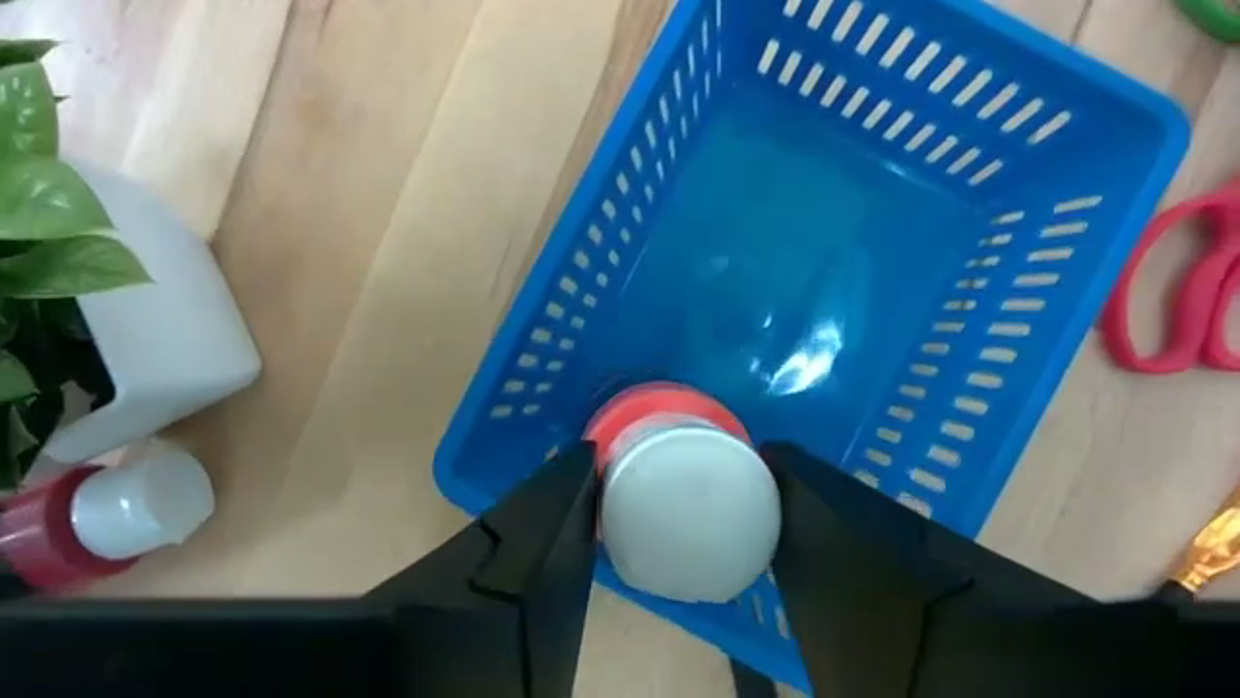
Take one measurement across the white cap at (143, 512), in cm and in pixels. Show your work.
Physical size ~ 2.4 cm
Edge pixels: (129, 466), (154, 547)
Apparent size = sqrt((154 - 129)**2 + (547 - 466)**2) = 85 px
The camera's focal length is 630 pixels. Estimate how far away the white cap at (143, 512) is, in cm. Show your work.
Depth = focal length * physical size / apparent size = 630 * 2.4 / 85 = 17.8 cm
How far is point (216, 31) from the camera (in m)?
0.200
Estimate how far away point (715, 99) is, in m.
0.188
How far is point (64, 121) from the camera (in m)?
0.201
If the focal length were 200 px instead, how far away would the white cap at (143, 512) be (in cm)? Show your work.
Depth = focal length * physical size / apparent size = 200 * 2.4 / 85 = 5.6 cm
